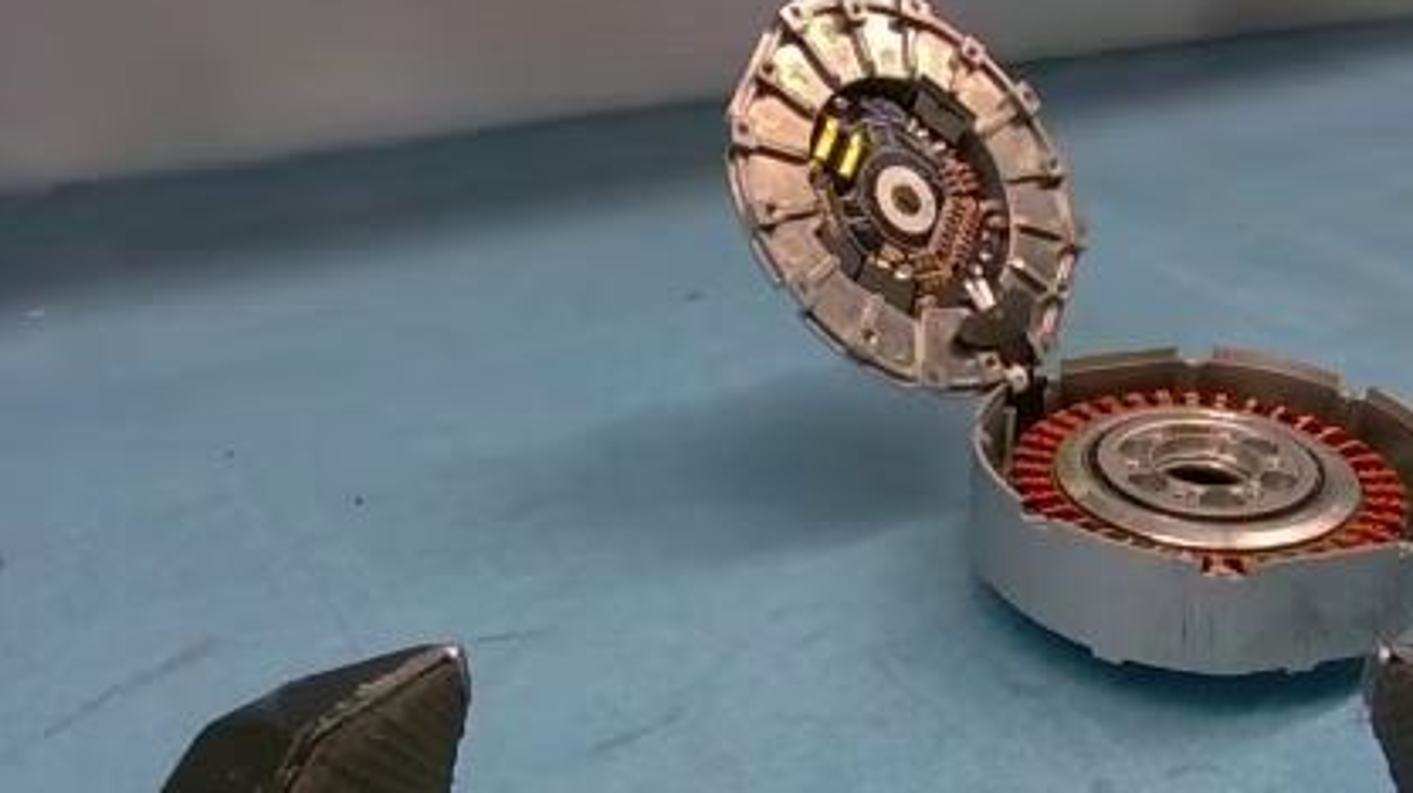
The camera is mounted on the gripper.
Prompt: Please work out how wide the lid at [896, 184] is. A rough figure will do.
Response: 9cm.

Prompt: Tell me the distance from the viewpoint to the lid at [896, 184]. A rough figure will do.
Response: 30cm.

